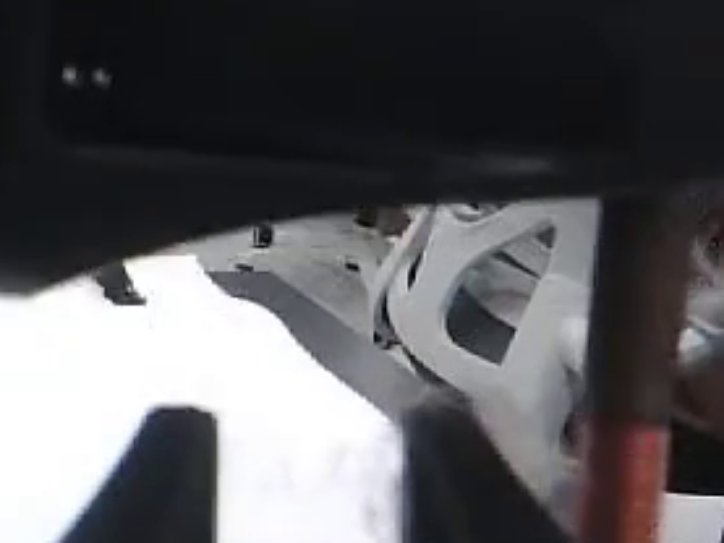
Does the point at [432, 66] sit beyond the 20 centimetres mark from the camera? No.
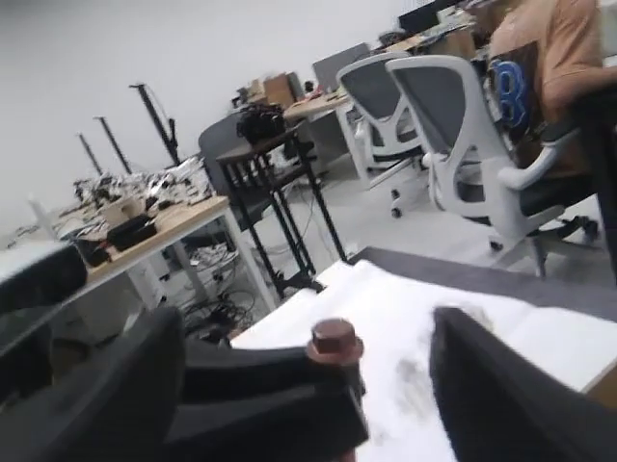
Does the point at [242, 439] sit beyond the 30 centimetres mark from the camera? No.
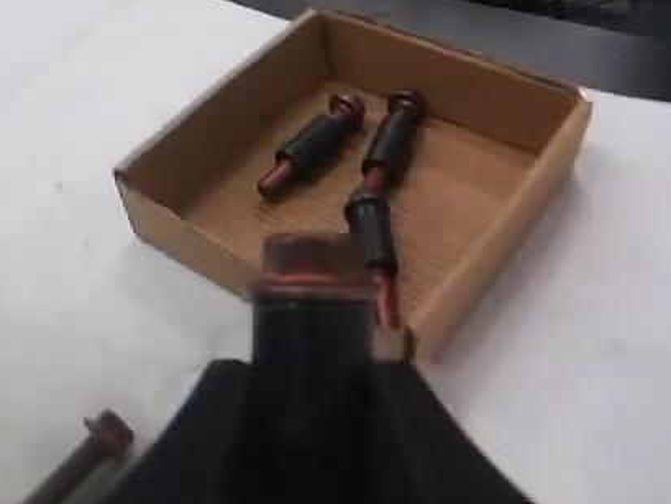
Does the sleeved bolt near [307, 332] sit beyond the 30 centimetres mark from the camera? No.
